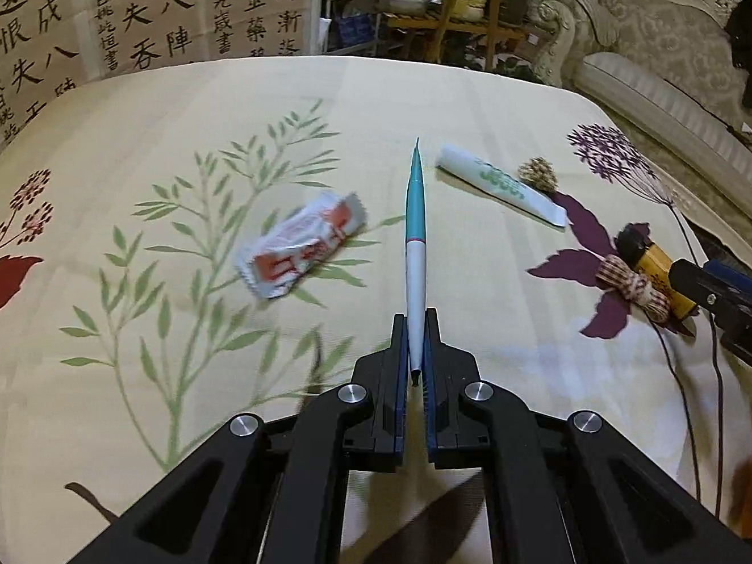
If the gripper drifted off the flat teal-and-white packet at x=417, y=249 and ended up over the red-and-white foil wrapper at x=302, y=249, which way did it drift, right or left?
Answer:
Left
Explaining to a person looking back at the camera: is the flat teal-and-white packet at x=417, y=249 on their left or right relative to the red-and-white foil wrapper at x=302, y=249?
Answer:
Left
